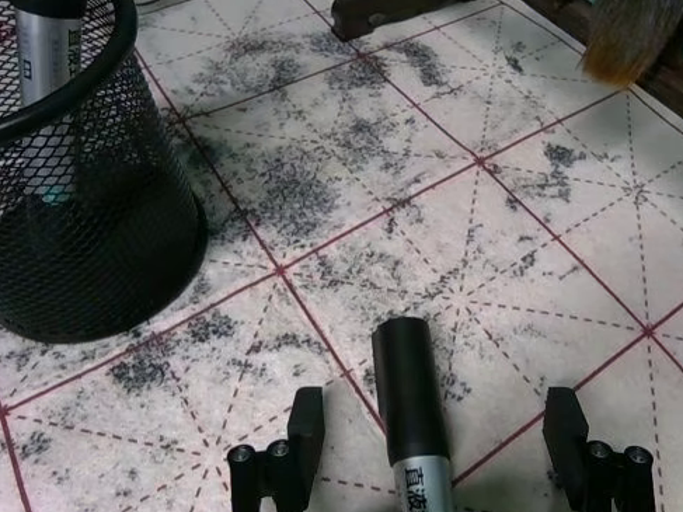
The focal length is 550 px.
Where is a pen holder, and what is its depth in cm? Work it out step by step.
Pixel: (77, 265)
Endpoints: (84, 16), (84, 340)
Apparent size = 340 − 16 = 324 px
True size ≈ 10.8 cm
Distance = focal length × true size / apparent size = 550 × 10.8 / 324 = 18.3 cm
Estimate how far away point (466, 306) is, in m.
0.210
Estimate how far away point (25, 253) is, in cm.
15.9
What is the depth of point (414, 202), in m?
0.239
